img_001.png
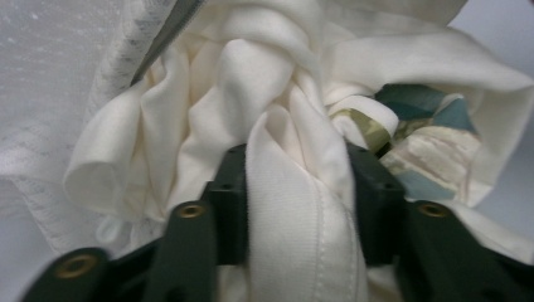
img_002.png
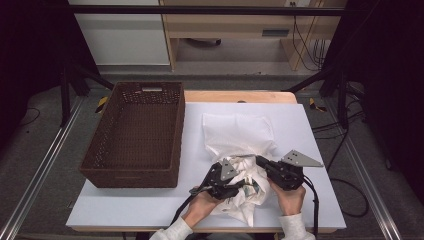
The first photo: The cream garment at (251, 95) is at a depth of 0.089 m.
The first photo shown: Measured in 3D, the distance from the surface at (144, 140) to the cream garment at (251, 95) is 0.046 m.
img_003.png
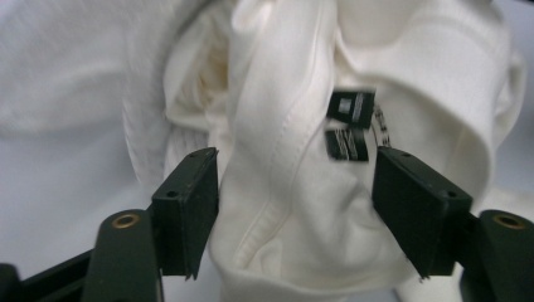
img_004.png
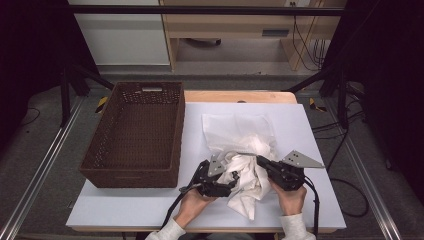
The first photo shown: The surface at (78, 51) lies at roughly 0.219 m from the camera.
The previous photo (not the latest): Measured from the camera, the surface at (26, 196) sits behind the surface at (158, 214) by 0.078 m.
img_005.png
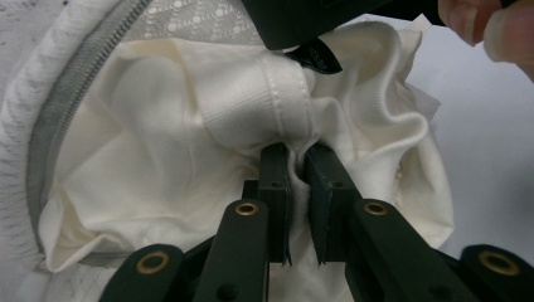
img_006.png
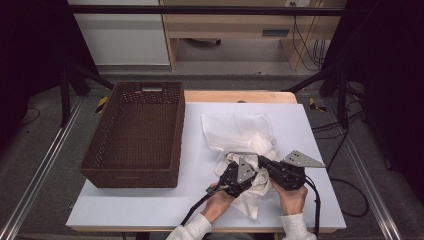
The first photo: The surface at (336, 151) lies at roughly 0.086 m from the camera.
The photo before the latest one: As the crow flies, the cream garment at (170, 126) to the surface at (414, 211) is 0.113 m.
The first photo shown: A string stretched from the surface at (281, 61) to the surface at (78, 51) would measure 0.208 m.
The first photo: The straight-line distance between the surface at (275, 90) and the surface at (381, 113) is 0.039 m.
